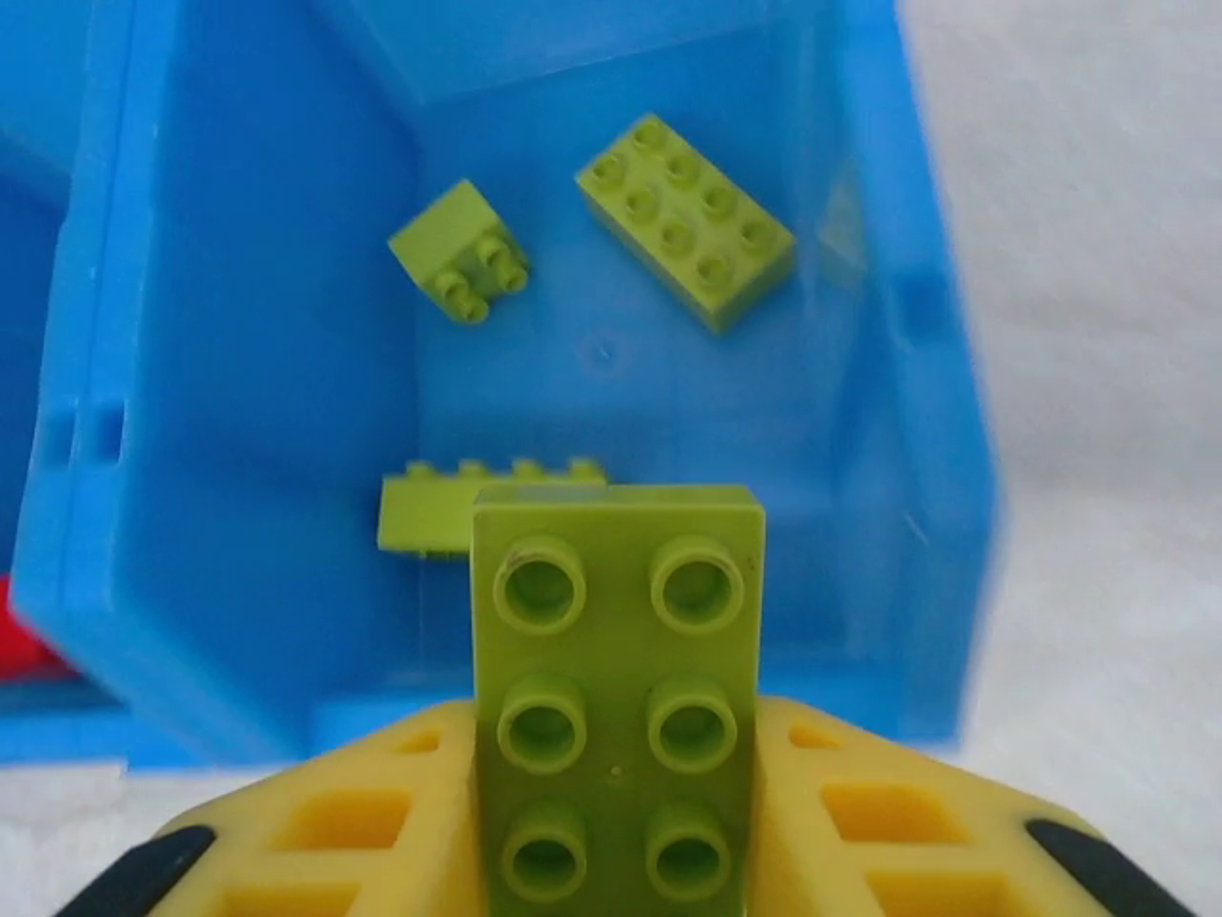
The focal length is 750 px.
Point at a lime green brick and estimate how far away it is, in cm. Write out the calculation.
Pixel: (613, 593)
Endpoints: (476, 701), (755, 701)
Span in pixels = 755 − 476 = 279 px
Actual span ≈ 3.0 cm
Distance from the camera = focal length × actual span ÷ span in pixels = 750 × 3.0 ÷ 279 = 8.1 cm
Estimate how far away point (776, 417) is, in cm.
21.8
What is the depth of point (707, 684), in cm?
7.9
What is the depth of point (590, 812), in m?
0.08
